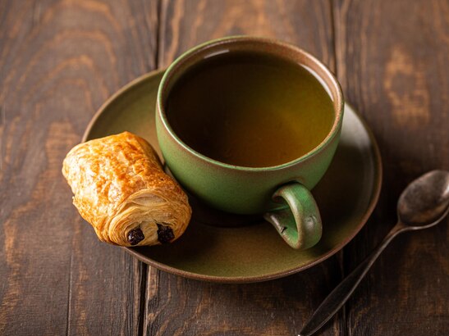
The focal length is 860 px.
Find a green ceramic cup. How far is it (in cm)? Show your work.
Pixel: (254, 182)
Endpoints: (190, 49), (310, 246)
Apparent size = √((310 − 190)² + (246 − 49)²) = 231 px
True size ≈ 11.0 cm
Depth = focal length × true size / apparent size = 860 × 11.0 / 231 = 41.0 cm
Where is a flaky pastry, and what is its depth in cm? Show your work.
Pixel: (126, 191)
Endpoints: (72, 148), (179, 235)
Apparent size = √((179 − 72)² + (235 − 148)²) = 138 px
True size ≈ 6.6 cm
Depth = focal length × true size / apparent size = 860 × 6.6 / 138 = 41.1 cm
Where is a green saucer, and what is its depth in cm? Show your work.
Pixel: (243, 233)
Endpoints: (83, 139), (361, 225)
Apparent size = √((361 − 83)² + (225 − 139)²) = 291 px
True size ≈ 14.8 cm
Depth = focal length × true size / apparent size = 860 × 14.8 / 291 = 43.7 cm
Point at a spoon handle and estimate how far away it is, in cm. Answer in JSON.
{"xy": [345, 288], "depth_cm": 43.4}
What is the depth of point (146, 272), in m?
0.44
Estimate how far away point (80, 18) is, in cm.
53.8
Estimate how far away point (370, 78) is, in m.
0.53
